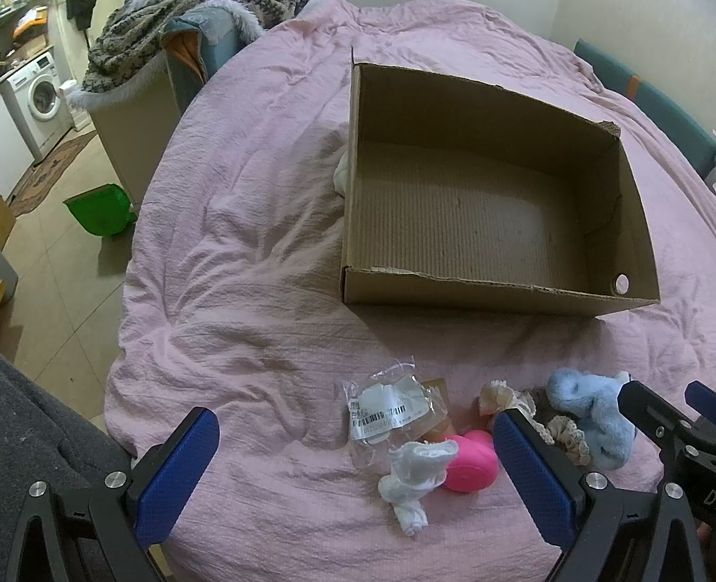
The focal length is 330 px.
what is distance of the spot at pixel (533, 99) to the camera 9.0 in
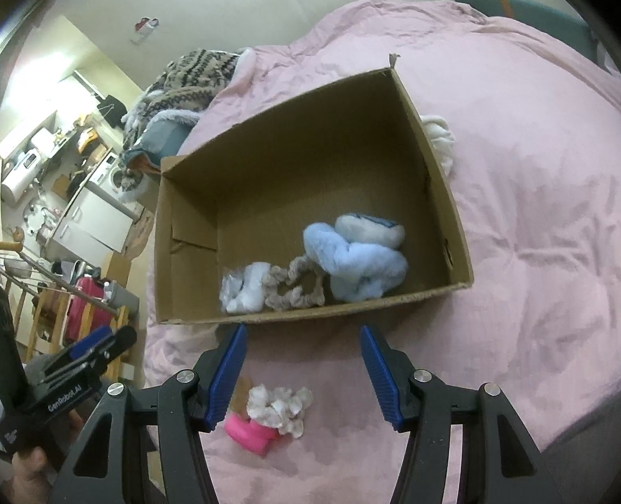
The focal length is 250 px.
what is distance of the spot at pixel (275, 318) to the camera 6.5 in
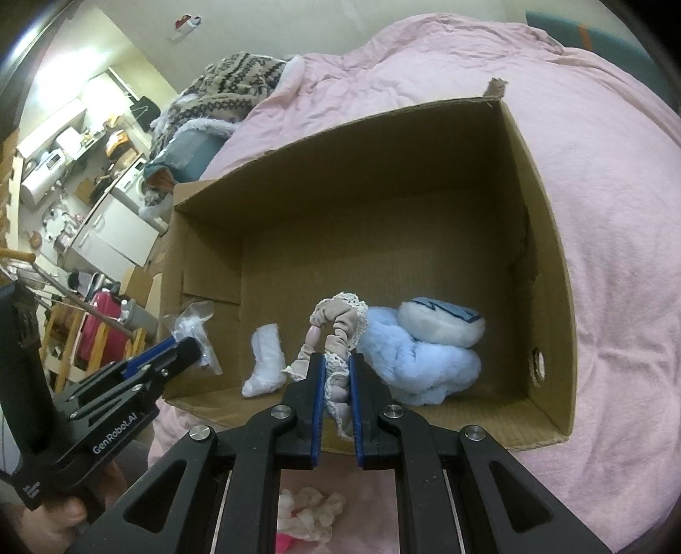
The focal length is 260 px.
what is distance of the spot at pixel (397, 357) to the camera 5.7 in
